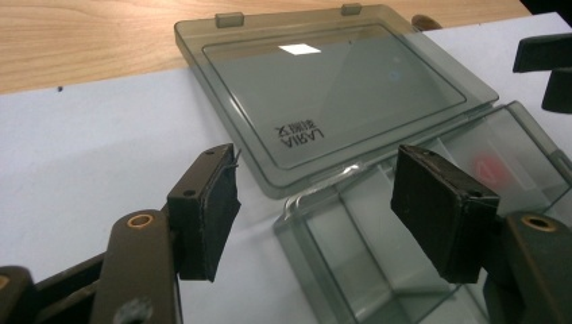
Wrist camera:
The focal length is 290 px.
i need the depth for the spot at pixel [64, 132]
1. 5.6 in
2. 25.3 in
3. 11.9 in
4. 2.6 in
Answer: 1.
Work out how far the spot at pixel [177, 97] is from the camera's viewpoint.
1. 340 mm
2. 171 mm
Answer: 2.
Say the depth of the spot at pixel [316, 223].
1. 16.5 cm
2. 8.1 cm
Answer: 1.
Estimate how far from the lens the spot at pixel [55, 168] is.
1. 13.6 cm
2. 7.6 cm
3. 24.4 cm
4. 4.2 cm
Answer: 1.
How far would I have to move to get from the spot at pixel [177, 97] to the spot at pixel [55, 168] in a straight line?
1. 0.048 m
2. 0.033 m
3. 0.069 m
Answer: 3.
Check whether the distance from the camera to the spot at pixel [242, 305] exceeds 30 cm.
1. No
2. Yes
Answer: 1.
